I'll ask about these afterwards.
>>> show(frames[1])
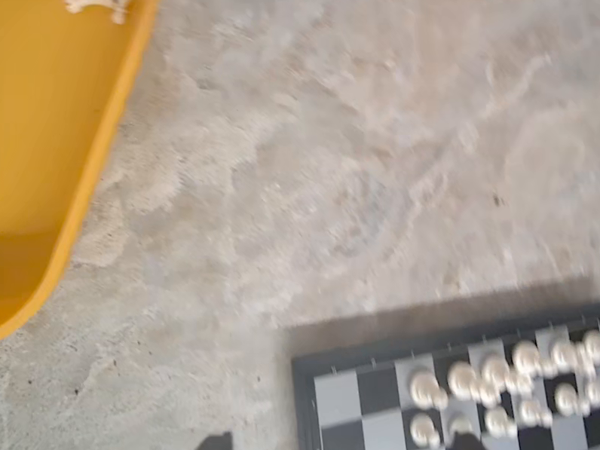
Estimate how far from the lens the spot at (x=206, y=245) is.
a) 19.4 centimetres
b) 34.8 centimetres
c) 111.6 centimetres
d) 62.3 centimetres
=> b
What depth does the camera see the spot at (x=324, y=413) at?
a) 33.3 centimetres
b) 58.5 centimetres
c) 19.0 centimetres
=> a
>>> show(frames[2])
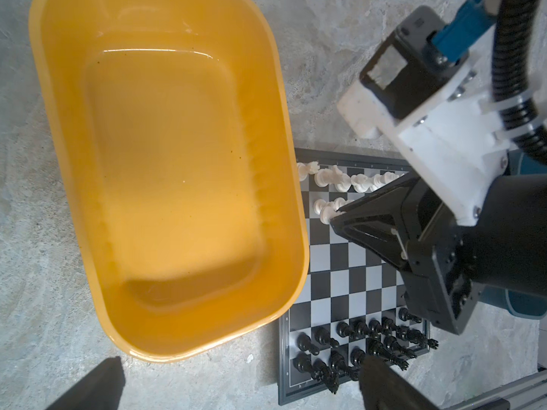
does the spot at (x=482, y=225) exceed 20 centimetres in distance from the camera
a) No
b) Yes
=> a
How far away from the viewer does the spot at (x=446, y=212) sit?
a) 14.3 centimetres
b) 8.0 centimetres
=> a
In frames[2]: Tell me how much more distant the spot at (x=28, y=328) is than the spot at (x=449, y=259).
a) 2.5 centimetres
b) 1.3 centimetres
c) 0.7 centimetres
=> a
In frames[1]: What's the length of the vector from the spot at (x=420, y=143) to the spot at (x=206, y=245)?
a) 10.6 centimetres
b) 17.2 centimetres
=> b
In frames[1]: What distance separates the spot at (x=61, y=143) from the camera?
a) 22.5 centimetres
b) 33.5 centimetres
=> b
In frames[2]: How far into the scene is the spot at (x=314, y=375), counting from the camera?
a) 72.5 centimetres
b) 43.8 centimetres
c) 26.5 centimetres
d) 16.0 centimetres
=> c
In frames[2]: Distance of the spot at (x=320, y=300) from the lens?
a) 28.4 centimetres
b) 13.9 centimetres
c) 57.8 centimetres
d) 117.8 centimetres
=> a
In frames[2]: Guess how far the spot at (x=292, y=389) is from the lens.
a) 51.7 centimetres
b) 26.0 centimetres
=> b
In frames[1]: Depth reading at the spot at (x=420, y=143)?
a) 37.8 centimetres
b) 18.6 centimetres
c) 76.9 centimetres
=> a
